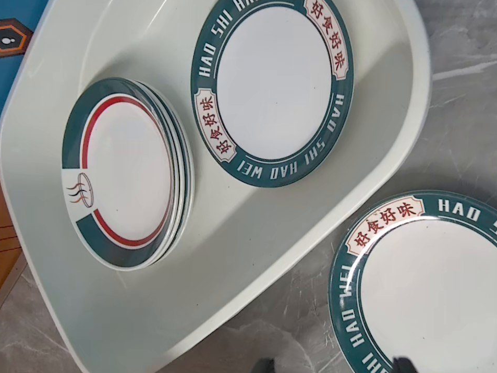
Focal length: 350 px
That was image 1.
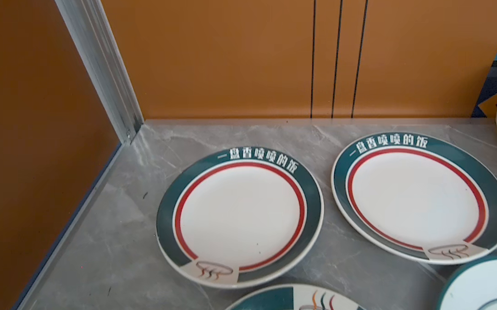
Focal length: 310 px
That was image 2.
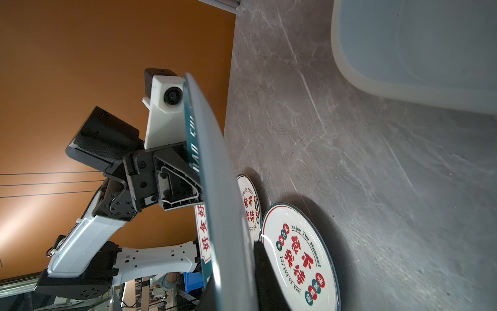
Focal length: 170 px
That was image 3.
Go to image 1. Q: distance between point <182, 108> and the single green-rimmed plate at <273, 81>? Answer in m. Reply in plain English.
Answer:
The distance is about 0.125 m.
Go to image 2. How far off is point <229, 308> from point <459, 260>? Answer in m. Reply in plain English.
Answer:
Straight line: 0.227 m.
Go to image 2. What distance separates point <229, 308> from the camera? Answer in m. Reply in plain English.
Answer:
Close to 0.286 m.
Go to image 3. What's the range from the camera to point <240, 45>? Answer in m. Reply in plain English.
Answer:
Point <240, 45> sits about 0.580 m away.
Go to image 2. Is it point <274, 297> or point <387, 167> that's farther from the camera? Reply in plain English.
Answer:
Point <387, 167> is the farther one.
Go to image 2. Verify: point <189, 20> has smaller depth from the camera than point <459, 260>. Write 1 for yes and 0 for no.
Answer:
0
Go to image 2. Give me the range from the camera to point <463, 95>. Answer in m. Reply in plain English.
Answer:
Around 0.488 m.
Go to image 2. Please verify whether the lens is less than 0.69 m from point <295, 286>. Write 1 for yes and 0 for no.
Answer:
1
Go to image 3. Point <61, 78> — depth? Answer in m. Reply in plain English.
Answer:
I'd say 0.532 m.
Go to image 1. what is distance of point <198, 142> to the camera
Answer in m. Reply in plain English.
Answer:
About 0.408 m from the camera.
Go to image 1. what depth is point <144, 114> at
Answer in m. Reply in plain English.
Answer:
It's 0.416 m away.
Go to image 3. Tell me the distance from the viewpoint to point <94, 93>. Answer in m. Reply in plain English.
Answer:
Around 0.568 m.
